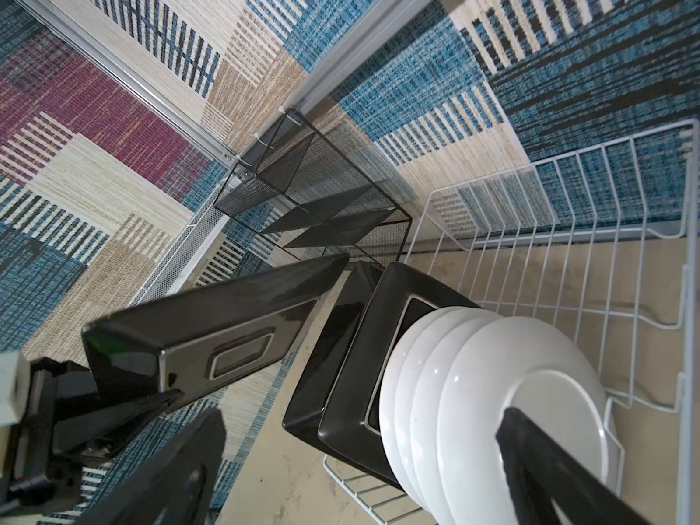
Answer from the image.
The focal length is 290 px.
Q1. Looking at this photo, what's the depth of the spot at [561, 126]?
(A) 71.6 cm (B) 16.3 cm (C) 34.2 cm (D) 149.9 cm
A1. (C)

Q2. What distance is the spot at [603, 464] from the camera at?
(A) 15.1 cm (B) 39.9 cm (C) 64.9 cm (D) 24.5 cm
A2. (D)

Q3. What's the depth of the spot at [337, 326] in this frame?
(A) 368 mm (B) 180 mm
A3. (A)

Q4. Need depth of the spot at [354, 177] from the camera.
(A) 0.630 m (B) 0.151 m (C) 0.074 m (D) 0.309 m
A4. (A)

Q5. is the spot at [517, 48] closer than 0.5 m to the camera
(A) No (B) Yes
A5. (B)

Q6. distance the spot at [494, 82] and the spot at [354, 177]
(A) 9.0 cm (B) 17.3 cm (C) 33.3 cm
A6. (C)

